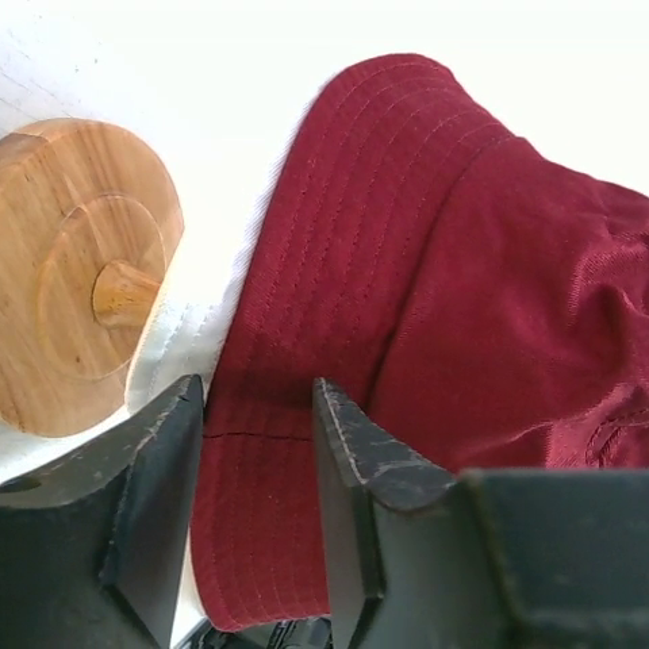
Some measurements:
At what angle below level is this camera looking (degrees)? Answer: 15
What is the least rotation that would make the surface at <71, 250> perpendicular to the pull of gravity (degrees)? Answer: 4
